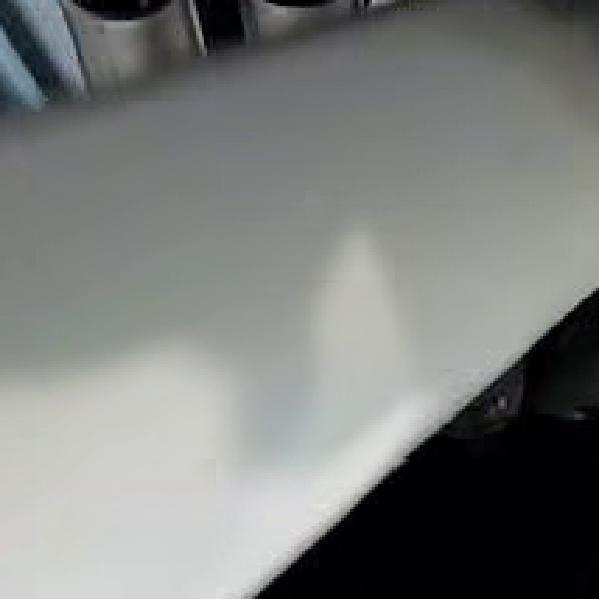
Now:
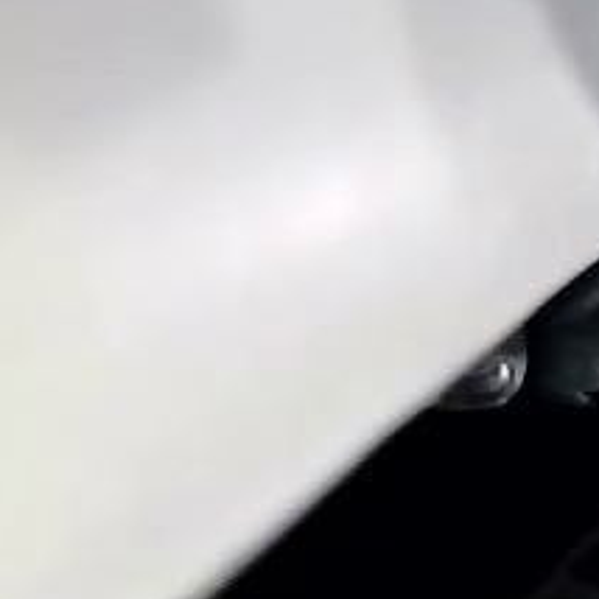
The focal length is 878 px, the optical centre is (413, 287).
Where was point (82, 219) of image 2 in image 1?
out of view
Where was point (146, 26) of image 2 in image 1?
out of view
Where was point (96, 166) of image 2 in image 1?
out of view
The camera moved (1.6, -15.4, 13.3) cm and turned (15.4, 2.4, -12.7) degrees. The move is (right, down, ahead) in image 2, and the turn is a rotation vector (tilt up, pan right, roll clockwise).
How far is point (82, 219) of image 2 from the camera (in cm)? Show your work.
Same point in image 1: out of view, so can't triangulate
Depth by eye ≈ 6.0 cm
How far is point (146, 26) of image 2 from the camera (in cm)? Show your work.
Same point in image 1: out of view, so can't triangulate
Depth by eye ≈ 6.2 cm
